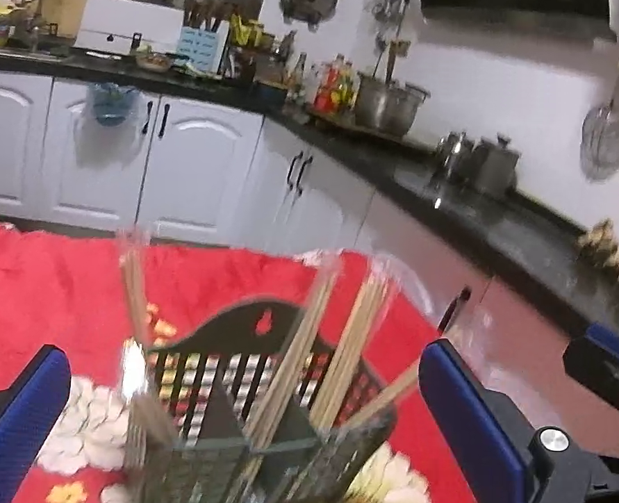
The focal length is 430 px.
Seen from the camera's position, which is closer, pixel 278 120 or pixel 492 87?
pixel 492 87

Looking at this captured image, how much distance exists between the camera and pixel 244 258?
2.216ft

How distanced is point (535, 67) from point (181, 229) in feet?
4.900

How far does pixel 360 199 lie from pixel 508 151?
51.8 centimetres

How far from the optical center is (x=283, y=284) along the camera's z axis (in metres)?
0.637

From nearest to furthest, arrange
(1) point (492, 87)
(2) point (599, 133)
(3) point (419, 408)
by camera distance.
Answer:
1. (3) point (419, 408)
2. (2) point (599, 133)
3. (1) point (492, 87)

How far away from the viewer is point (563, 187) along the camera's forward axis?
1075mm

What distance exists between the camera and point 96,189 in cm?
151.7

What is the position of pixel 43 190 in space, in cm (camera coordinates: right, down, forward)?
(-103.0, -23.8, 142.6)

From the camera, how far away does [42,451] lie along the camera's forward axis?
10.13 inches

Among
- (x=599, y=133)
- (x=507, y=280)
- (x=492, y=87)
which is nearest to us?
(x=507, y=280)

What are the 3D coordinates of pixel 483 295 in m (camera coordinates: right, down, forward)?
(0.285, 0.072, 0.656)

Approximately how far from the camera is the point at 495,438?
0.079m

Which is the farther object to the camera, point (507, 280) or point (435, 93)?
point (435, 93)

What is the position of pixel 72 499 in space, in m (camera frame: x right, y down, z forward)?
(-0.161, 0.184, 0.236)

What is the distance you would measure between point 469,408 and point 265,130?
163.6 centimetres

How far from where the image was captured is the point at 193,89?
1.475m

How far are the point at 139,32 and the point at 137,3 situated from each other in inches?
6.00

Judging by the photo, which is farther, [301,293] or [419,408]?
[301,293]

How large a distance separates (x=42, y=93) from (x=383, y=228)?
4.184 ft

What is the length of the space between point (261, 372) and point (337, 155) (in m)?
0.861

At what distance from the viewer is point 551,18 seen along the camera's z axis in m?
0.991

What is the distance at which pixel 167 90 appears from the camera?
1.438m
